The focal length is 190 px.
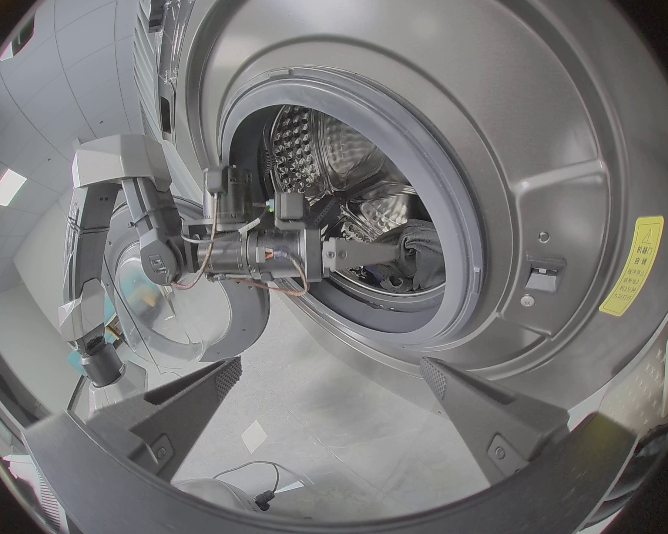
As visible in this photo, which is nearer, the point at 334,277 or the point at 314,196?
the point at 334,277

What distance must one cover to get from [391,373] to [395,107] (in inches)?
15.02

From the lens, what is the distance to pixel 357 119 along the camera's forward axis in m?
0.08

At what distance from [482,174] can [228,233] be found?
0.661 feet

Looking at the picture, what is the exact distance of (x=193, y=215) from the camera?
286 mm

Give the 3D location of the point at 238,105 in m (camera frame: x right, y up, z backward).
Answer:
(-0.077, 0.133, -0.116)

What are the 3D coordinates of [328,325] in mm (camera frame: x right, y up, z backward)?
(-11, -119, -384)

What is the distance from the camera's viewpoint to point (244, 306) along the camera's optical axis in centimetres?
38.9

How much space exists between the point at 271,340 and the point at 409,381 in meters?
0.68

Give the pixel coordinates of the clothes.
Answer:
(422, 255)

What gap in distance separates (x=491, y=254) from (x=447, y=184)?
0.05 m

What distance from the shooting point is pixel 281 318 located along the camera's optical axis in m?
0.90

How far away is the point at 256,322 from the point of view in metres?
0.42

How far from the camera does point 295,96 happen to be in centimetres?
8.7

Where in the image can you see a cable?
(276, 485)

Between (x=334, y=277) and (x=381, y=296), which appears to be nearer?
(x=381, y=296)

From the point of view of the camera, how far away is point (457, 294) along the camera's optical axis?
11.6 centimetres

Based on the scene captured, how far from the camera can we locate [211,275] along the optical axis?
18.3 cm

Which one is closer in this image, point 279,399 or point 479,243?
point 479,243
